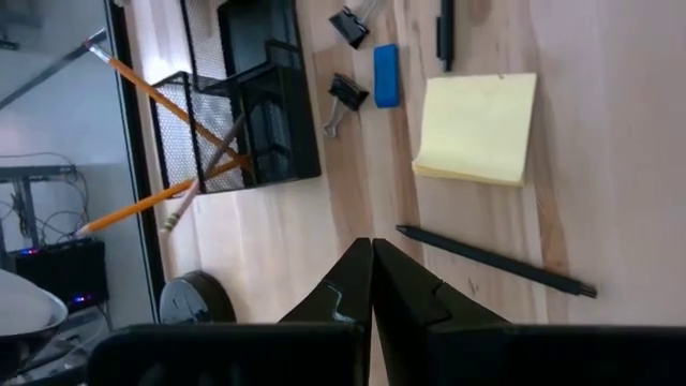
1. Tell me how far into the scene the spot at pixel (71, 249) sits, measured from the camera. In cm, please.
245.4 cm.
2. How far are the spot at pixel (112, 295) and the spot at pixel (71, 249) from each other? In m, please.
0.436 m.
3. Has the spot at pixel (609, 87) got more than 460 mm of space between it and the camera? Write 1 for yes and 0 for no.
0
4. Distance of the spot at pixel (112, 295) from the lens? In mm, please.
2568 mm.
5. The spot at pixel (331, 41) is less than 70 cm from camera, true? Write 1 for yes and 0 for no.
1
